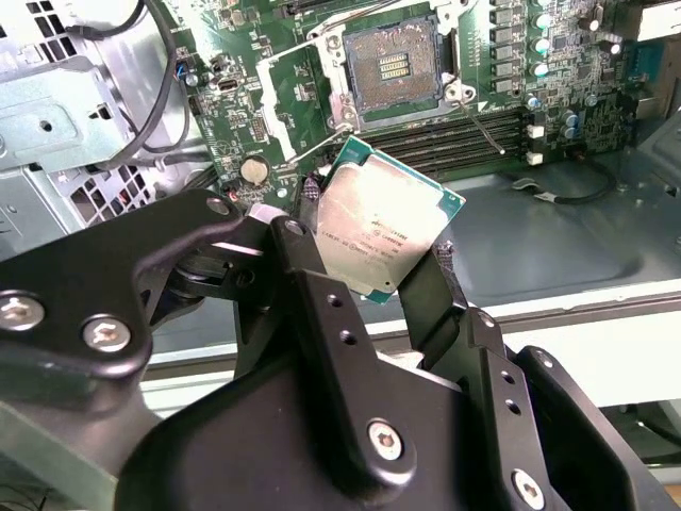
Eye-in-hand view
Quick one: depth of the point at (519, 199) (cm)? About 29.1 cm
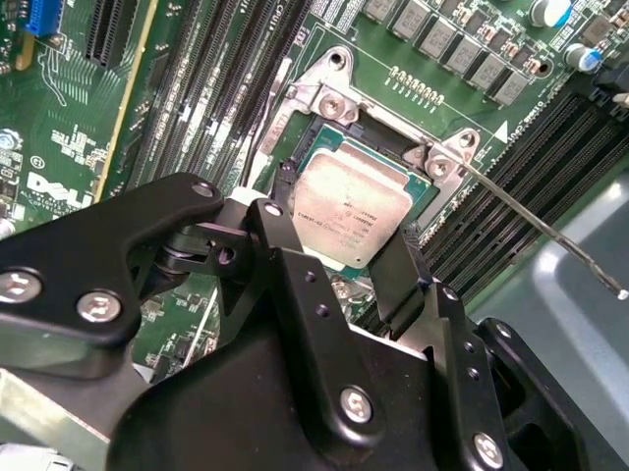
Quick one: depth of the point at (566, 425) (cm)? About 9.0 cm
